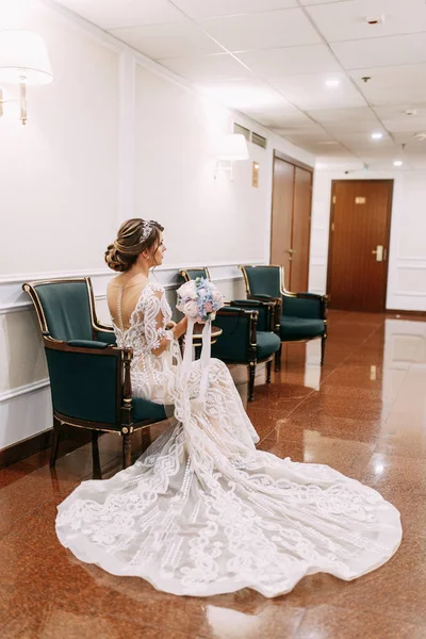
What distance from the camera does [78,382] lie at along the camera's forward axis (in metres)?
3.22

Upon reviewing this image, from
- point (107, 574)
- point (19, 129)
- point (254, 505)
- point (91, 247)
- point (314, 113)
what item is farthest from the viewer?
point (314, 113)

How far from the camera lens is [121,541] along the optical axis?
252 centimetres

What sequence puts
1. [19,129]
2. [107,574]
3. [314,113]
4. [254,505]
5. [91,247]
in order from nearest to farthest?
[107,574], [254,505], [19,129], [91,247], [314,113]

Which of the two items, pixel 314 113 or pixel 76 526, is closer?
pixel 76 526

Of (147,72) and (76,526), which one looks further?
(147,72)

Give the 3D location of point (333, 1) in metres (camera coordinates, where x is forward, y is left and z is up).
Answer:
(3.53, -0.69, 1.83)

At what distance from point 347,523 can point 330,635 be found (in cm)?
73

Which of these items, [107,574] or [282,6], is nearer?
[107,574]

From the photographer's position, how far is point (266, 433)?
13.6ft

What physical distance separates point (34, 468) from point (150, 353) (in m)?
0.99

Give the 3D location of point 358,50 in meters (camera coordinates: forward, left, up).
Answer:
(4.41, -1.04, 1.93)

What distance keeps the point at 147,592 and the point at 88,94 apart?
308cm

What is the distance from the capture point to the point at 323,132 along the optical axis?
24.7 feet

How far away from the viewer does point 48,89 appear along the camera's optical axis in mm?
3621

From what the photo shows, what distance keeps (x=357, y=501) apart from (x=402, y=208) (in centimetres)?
908

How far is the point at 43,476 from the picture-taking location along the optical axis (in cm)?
336

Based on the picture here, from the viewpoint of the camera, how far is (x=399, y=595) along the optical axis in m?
2.27

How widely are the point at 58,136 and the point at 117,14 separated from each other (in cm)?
85

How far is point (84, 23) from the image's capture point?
12.7 ft

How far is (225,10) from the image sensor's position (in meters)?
3.71

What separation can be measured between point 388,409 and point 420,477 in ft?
4.80

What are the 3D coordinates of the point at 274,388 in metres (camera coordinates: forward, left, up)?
(5.45, -0.54, -0.61)
